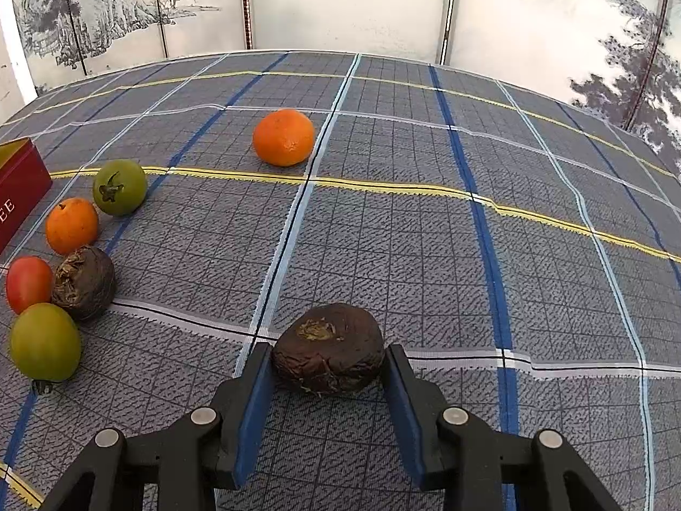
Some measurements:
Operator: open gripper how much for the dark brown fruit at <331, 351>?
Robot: About 3.7 cm
